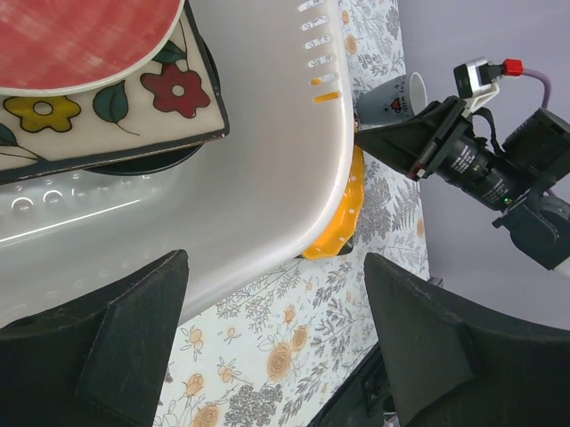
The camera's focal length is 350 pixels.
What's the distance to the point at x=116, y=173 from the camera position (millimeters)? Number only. 214
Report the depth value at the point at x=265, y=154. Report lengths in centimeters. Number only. 25.7
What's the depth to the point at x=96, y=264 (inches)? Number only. 9.7
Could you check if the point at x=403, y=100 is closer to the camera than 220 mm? No
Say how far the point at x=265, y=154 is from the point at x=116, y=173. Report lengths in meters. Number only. 0.102
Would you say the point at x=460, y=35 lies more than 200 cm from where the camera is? No
